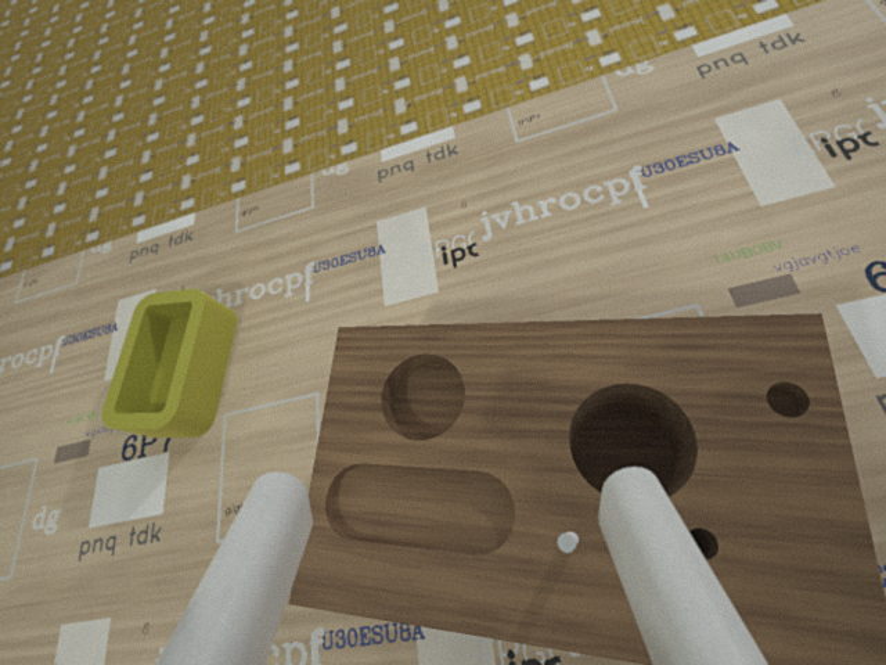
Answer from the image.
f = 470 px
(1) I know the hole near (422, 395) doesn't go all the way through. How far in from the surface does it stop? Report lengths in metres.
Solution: 0.014
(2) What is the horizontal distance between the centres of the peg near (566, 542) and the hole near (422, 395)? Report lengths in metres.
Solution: 0.072
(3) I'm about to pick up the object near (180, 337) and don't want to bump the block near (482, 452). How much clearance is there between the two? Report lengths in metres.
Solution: 0.111
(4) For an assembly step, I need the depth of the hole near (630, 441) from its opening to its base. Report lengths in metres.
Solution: 0.044
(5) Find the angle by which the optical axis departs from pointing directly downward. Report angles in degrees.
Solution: 27
